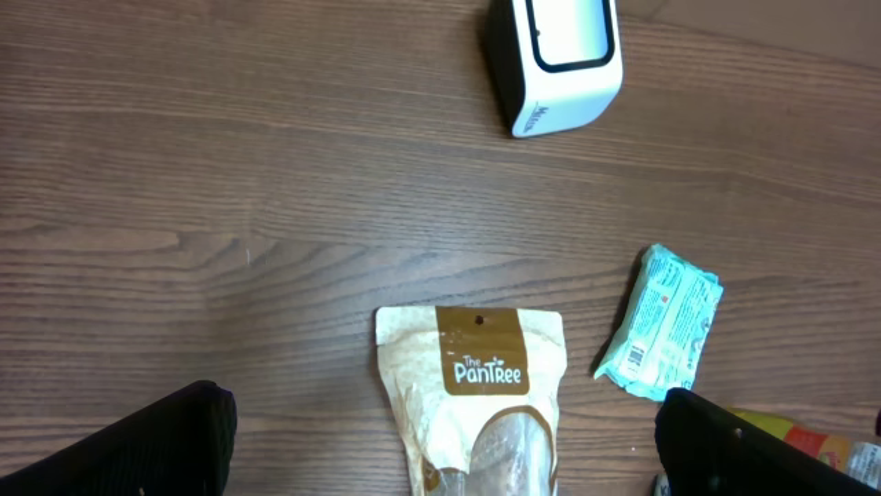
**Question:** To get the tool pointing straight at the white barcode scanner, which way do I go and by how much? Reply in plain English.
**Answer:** For the TCP to aim directly at the white barcode scanner, the required in-plane correction is 0.081 m right and 0.064 m up.

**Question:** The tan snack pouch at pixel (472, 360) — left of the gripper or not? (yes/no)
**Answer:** no

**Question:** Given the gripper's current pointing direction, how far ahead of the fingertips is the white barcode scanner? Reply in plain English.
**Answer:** The fingertips would come level with the white barcode scanner after a forward move of 0.292 m.

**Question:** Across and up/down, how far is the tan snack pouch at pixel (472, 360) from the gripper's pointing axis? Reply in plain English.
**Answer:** In the gripper's frame, pointing the fingers straight at the tan snack pouch at pixel (472, 360) calls for a shift of 0.022 m right and 0.137 m down.

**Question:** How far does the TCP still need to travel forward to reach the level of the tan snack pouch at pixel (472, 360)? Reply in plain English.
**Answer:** The remaining forward travel before the fingers are even with the tan snack pouch at pixel (472, 360) is 0.179 m.

